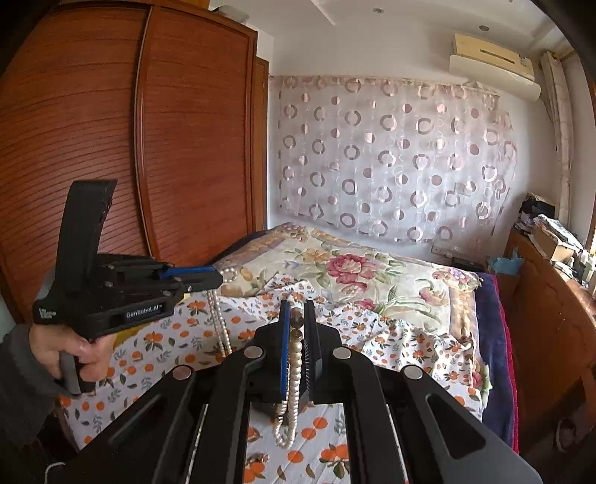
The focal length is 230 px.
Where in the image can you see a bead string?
[294,365]

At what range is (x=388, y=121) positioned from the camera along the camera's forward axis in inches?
64.29

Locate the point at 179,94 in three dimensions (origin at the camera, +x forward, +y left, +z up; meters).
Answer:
(0.751, 0.526, 0.707)

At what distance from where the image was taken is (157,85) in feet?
2.066

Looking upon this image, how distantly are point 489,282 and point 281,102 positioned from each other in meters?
2.359

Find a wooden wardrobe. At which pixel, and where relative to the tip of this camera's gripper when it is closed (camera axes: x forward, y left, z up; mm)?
(112,149), offset (477, 716, 431)

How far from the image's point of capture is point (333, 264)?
4.047 feet

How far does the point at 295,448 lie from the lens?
23.0cm

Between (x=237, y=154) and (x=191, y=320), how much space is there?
1.061 meters

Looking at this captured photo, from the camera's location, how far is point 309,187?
7.341ft

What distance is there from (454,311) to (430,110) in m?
1.609

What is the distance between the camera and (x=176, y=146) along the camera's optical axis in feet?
2.802

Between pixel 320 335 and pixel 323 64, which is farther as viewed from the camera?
pixel 323 64

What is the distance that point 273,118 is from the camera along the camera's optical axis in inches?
82.40

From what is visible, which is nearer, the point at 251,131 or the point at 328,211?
the point at 251,131

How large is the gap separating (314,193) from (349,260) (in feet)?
3.783

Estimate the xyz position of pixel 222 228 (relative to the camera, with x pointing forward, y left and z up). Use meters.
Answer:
(1.282, 0.431, 0.131)

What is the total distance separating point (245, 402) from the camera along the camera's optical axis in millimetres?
63

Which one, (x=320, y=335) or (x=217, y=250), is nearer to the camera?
(x=320, y=335)
